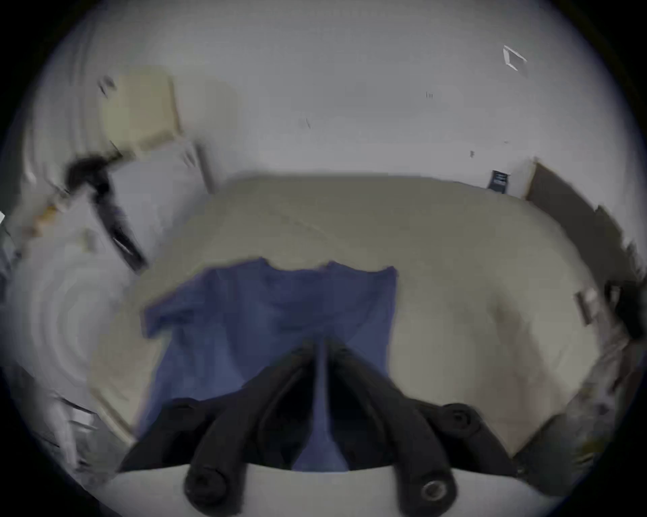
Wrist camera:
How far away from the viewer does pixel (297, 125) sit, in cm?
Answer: Approximately 79.2 cm.
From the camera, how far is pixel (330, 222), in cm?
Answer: Approximately 52.7 cm.
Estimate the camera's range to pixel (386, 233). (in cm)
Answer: Approximately 49.3 cm.
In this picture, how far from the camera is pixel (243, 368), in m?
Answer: Approximately 0.254 m.
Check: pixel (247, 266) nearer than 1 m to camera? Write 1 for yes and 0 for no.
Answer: 1
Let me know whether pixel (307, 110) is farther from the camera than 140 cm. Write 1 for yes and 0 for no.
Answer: 0
